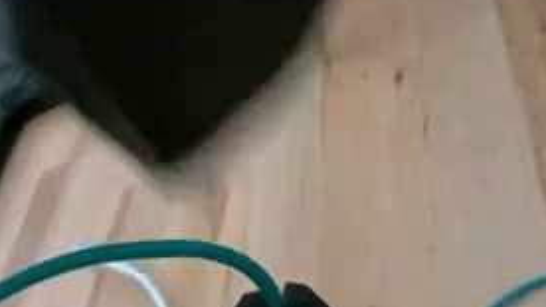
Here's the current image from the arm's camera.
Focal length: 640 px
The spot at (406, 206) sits 261 millimeters from the camera.
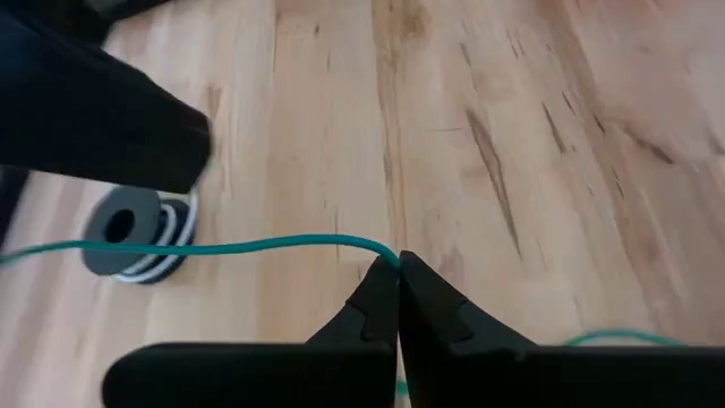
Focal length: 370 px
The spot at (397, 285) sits 82 millimeters from the camera.
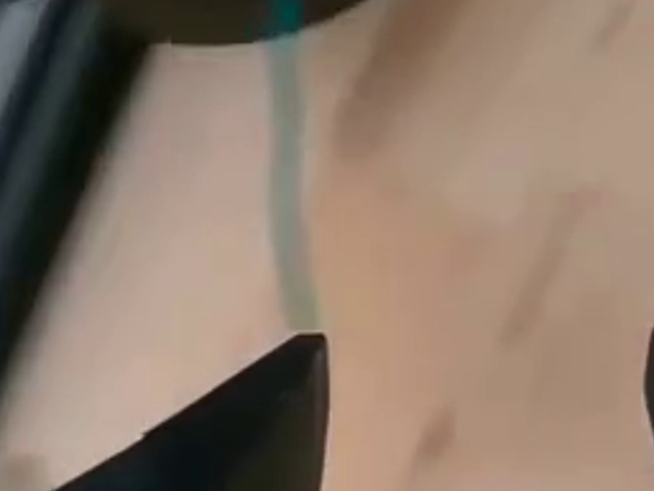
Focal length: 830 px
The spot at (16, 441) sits 212 millimeters from the camera.
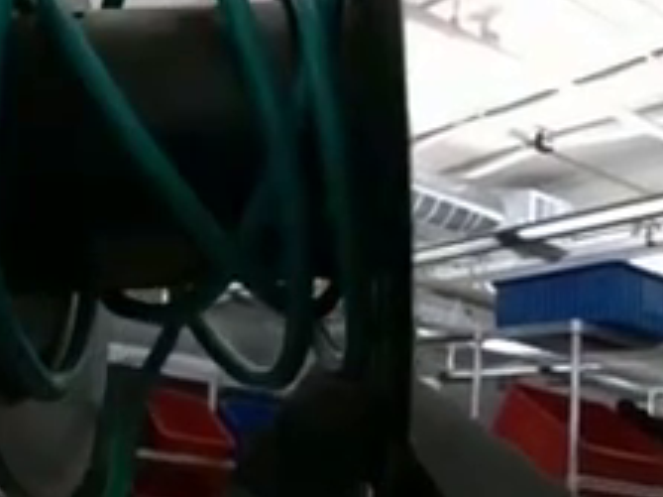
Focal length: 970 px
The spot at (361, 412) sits 91 millimeters from the camera.
